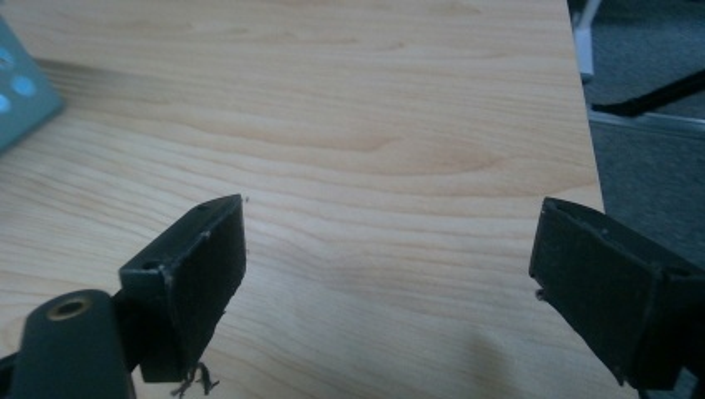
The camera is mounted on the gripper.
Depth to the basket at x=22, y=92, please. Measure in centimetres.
18.9
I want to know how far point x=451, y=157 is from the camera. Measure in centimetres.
17.1
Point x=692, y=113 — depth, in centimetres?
112.6
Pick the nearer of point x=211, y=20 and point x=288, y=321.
point x=288, y=321
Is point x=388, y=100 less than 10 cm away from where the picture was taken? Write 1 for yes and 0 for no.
0
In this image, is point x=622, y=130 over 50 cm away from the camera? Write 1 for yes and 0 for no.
1
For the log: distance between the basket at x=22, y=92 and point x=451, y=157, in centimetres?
22.5
